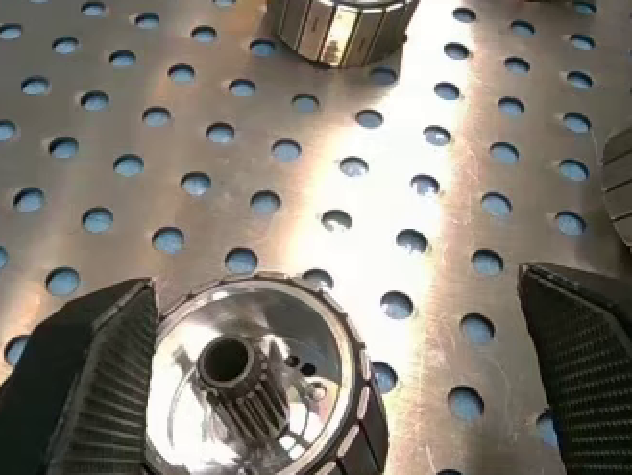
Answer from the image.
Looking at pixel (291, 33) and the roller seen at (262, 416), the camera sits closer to the roller seen at (262, 416).
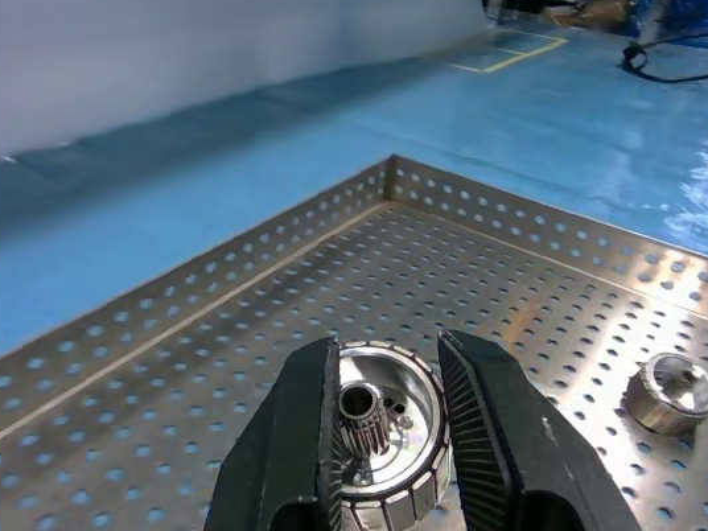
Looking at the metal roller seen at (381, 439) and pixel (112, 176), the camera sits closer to the metal roller seen at (381, 439).
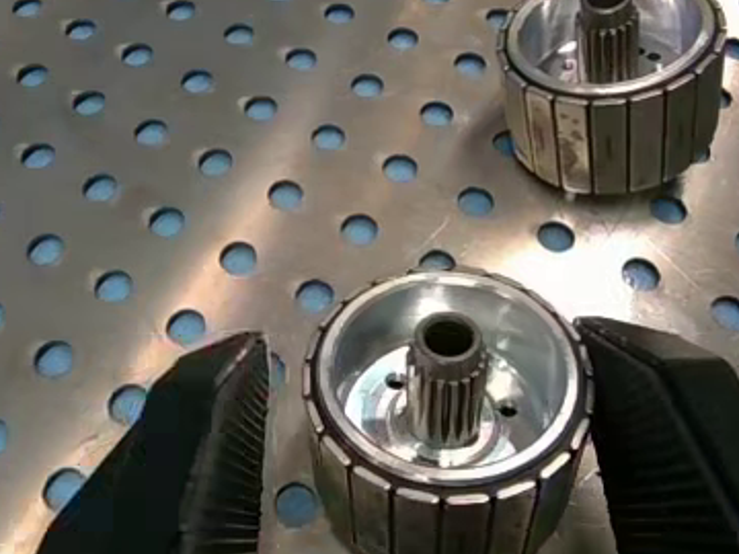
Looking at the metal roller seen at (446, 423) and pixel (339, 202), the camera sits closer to the metal roller seen at (446, 423).
